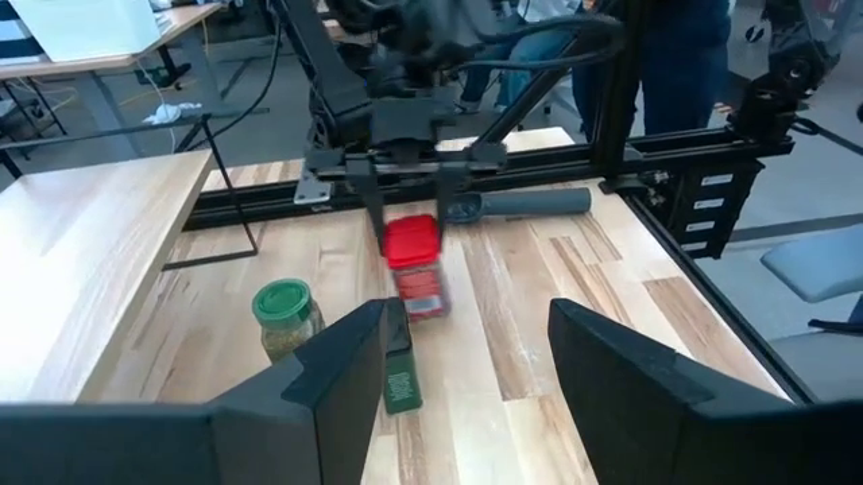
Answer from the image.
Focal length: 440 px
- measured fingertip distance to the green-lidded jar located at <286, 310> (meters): 0.254
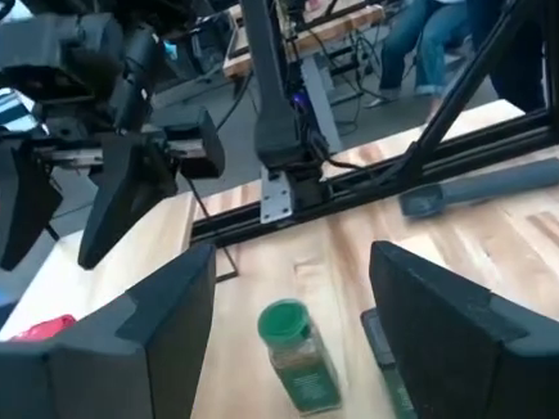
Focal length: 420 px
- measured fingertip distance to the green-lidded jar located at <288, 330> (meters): 0.246
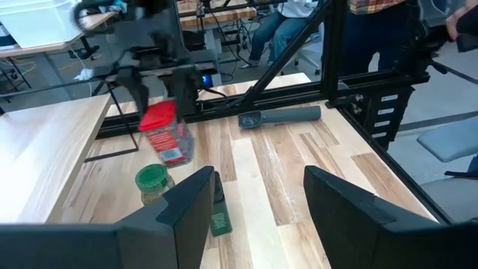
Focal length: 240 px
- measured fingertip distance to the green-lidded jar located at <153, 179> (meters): 0.260
